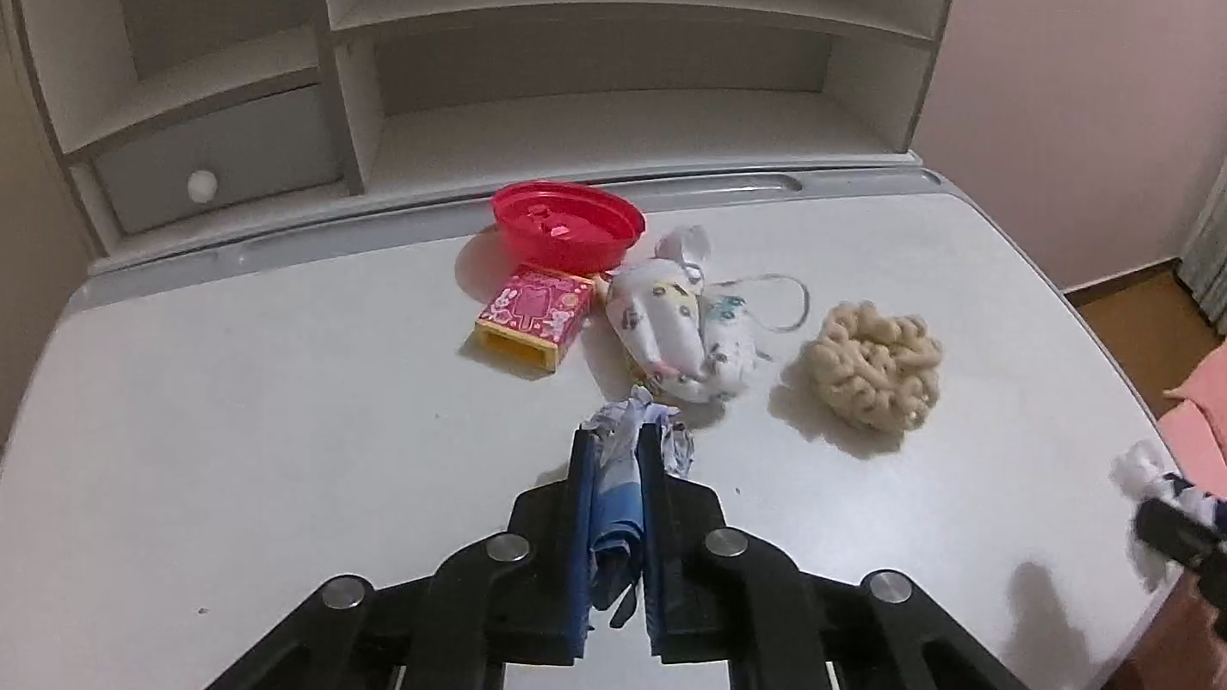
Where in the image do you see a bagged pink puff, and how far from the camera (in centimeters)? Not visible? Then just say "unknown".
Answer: unknown
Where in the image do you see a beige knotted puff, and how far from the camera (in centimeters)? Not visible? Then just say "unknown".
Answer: [873, 375], 21.4 centimetres
